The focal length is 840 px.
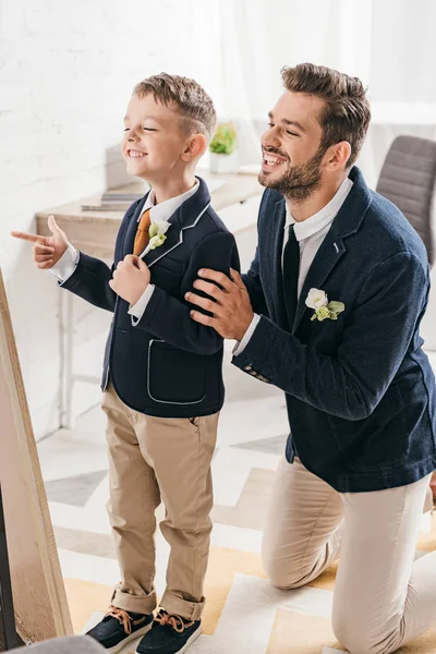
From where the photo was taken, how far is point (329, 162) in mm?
1607

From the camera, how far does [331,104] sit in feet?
5.15

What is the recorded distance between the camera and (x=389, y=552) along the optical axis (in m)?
1.72

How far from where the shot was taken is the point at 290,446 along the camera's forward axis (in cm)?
191

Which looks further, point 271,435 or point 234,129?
point 234,129

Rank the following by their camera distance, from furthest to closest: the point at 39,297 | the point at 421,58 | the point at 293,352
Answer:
the point at 421,58 > the point at 39,297 > the point at 293,352

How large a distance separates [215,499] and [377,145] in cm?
201

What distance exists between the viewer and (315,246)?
5.54 ft

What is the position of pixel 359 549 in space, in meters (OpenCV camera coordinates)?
(0.29, 0.46, 1.74)

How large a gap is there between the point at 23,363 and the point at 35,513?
1470mm

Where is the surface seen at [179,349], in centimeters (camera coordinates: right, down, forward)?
(-8, 4, 163)

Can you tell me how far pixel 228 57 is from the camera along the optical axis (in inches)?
153

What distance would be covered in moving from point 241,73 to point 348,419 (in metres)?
2.64

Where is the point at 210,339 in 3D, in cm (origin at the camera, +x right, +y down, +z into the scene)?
(-1, 2, 160)

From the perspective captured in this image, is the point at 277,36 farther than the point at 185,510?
Yes

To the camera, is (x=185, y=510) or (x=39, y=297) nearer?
(x=185, y=510)

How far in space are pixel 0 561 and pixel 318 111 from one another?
97 cm

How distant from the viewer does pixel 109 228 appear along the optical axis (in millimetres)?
2627

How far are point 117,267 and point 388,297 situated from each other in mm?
509

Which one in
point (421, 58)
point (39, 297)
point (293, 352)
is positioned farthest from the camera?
point (421, 58)

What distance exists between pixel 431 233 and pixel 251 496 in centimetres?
125

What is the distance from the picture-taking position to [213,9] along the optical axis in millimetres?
3803

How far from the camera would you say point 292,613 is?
6.37 ft
